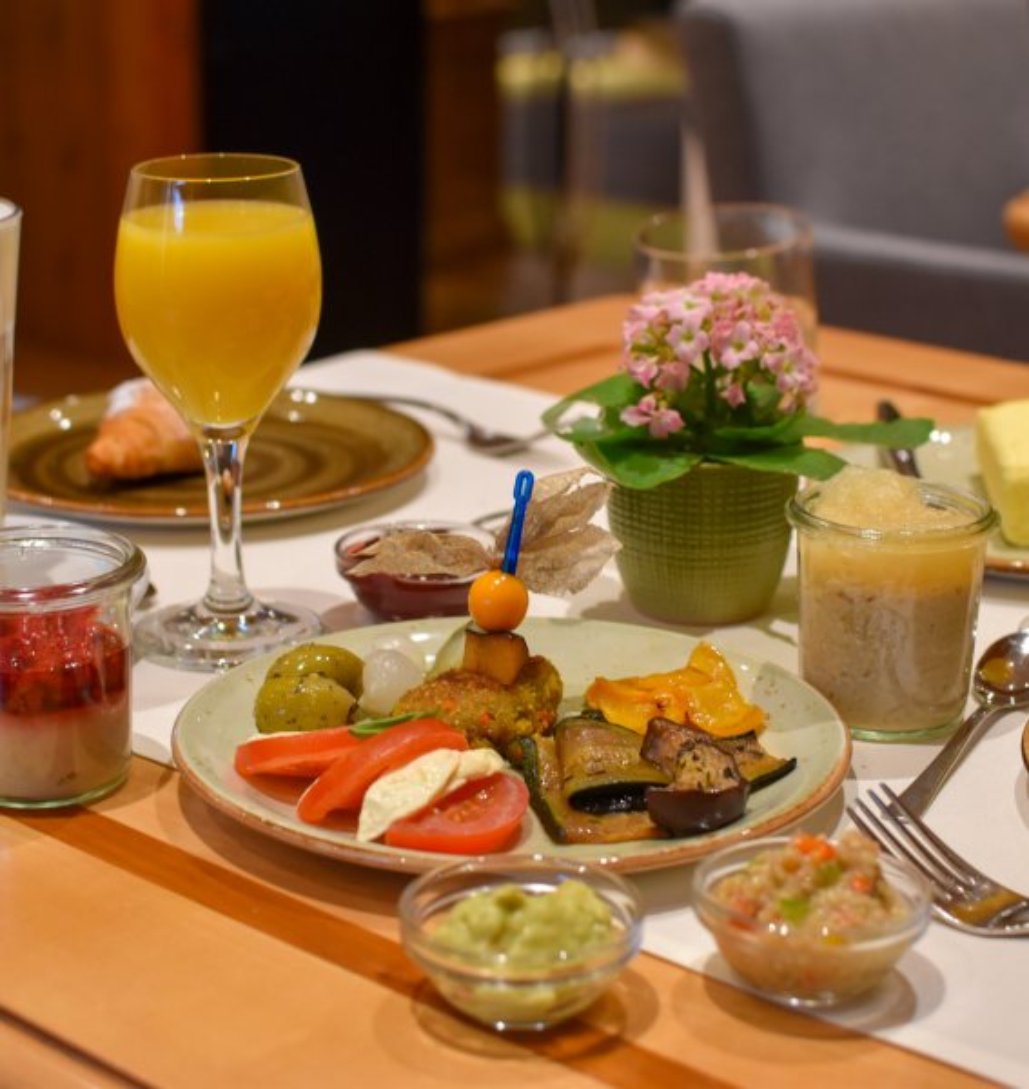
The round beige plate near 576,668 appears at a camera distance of 96 cm.
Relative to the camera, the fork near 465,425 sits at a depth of 126 cm.
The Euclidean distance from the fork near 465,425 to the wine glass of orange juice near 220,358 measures 28 cm.
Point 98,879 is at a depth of 84 cm.
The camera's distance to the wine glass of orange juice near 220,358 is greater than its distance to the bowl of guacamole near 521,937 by 24 cm.
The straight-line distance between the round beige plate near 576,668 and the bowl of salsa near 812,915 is 21 cm.
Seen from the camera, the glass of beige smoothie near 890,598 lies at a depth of 92 cm.
